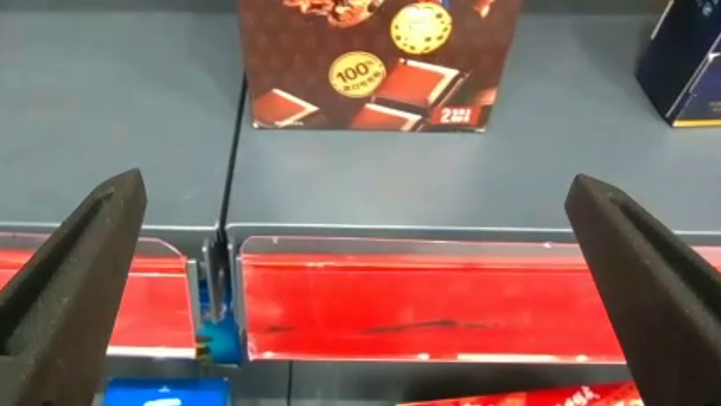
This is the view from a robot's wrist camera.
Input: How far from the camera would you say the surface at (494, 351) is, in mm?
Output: Close to 192 mm.
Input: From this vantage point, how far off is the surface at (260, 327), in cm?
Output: Roughly 18.1 cm from the viewpoint.
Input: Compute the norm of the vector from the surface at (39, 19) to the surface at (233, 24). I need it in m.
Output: It comes to 0.094 m.
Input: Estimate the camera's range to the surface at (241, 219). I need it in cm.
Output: That's 18.0 cm.
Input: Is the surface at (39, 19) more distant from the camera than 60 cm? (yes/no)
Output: No
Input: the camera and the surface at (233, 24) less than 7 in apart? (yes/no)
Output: No
